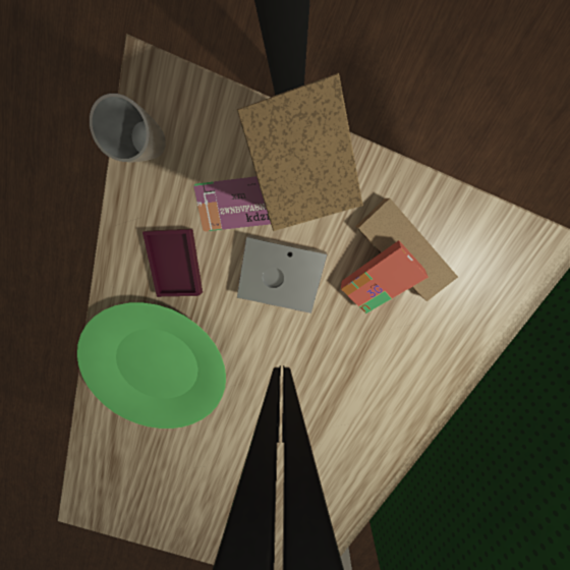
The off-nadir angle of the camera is 19°.
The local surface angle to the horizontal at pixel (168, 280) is 0°.
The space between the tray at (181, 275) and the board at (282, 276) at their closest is 48 millimeters.
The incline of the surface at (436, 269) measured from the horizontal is 0°.
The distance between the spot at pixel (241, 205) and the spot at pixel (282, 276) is 96 millimeters.
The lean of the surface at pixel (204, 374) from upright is 70°.
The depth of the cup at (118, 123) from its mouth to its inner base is 48 millimeters.
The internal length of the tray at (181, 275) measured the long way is 74 millimeters.
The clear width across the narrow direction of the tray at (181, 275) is 48 millimeters.
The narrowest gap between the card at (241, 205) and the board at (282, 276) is 9 millimeters.
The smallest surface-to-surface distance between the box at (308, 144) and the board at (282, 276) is 30 millimeters.
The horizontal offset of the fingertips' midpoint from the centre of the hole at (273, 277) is 22 millimeters.
